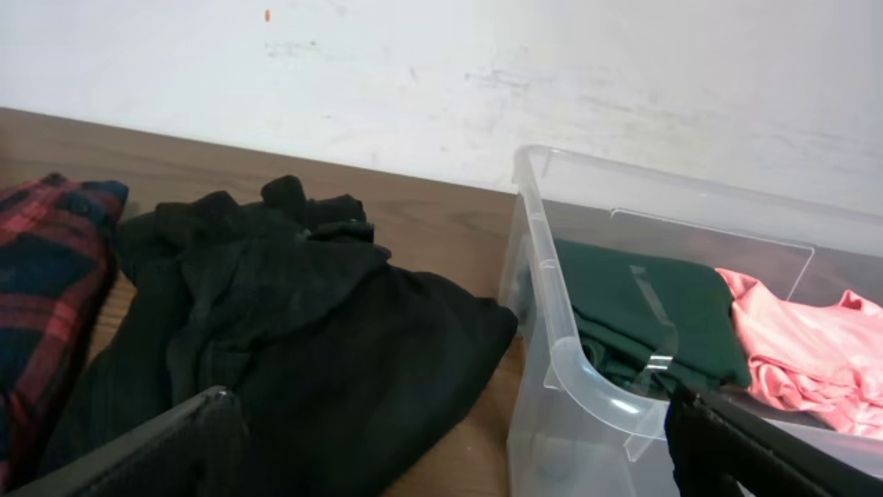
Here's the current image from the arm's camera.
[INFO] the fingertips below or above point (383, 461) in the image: above
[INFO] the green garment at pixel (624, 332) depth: 298 mm
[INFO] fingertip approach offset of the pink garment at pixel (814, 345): 204 mm
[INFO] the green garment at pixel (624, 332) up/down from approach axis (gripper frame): down: 108 mm
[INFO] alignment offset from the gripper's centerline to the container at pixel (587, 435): right: 59 mm and down: 76 mm
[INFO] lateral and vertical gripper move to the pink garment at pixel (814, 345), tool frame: right: 285 mm and down: 144 mm
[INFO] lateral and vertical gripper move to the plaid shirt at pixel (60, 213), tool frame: left: 278 mm and down: 46 mm
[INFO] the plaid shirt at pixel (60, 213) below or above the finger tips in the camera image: above
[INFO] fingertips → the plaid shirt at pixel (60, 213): 363 mm
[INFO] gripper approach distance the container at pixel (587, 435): 59 mm
